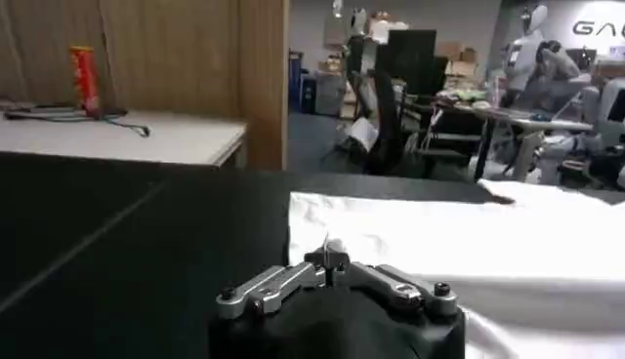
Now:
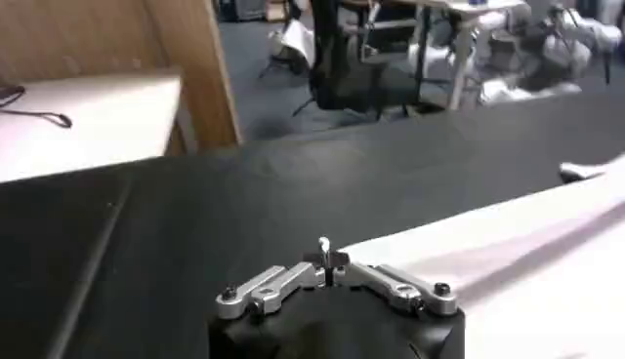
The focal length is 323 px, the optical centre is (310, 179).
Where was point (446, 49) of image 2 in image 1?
[507, 164]
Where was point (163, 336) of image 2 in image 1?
[152, 275]
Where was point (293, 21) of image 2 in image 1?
[361, 118]
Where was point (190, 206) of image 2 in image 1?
[219, 199]
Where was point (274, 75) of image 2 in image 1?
[336, 160]
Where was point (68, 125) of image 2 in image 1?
[147, 135]
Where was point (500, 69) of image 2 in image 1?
hidden
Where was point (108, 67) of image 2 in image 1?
[195, 111]
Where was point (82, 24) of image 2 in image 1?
[187, 76]
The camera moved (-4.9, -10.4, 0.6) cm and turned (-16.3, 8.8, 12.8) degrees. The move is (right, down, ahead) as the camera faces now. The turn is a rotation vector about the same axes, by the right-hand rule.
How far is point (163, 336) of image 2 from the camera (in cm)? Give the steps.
Match in image 1: (152, 275)
Lens distortion: small
Corrected for the turn = (152, 275) rotated by (16.3, -8.8, -12.8) degrees = (114, 224)
Disparity in y = 224 - 336 = -112 px
Pixels from centre = 224 - 179 = 45 px
Depth = (focal length * move down - pixels from centre * move ahead) / disparity = (323 * (-10.4) - 45 * 0.6) / (-112) = (-3359.2 - 27) / (-112) = -3386.2 / (-112) = 30.2 cm
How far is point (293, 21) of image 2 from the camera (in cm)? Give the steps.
Match in image 1: (361, 118)
Lens distortion: small
Corrected for the turn = (361, 118) rotated by (16.3, -8.8, -12.8) degrees = (287, 11)
Disparity in y = 11 - 21 = -10 px
Pixels from centre = 11 - 179 = -168 px
Depth = (focal length * move down - pixels from centre * move ahead) / disparity = (323 * (-10.4) - (-168) * 0.6) / (-10) = (-3359.2 - (-100.8)) / (-10) = -3258.4 / (-10) = 325.8 cm
